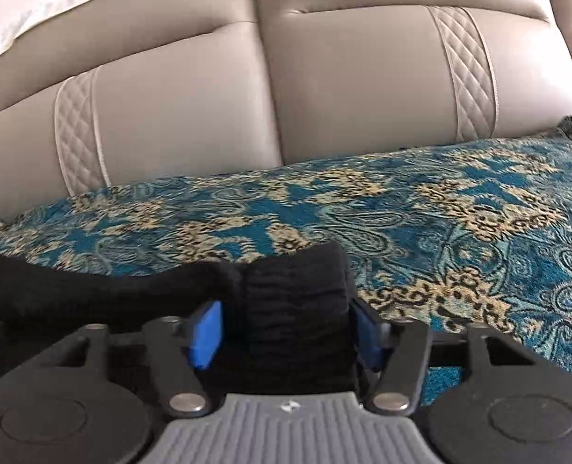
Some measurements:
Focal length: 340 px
How far is the point seen at 528,224 away from the point seen at 60,9? Use inches. Number only.
30.8
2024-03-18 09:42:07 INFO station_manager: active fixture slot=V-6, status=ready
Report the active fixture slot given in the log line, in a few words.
V-6
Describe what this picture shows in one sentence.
A gripper with two dark fingers is over a folded black cloth on blue and gold patterned fabric, with a padded, light greyish-beige backrest or headboard behind it.
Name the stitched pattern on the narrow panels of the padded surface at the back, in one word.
diamond
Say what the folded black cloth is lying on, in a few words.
a blue and gold patterned fabric
